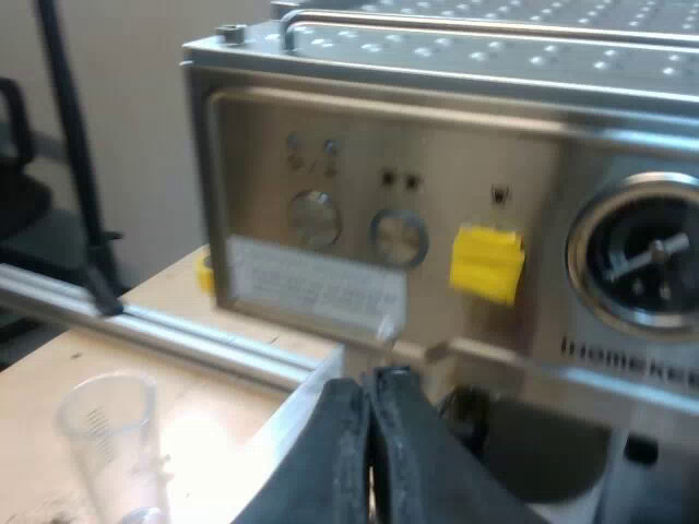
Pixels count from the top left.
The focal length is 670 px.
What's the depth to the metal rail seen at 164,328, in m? about 0.618 m
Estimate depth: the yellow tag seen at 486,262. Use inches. about 7.8 in
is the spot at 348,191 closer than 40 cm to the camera yep
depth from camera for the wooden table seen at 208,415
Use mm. about 545 mm
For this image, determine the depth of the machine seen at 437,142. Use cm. about 19.2 cm
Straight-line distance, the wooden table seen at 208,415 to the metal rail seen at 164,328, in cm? about 11.3 cm
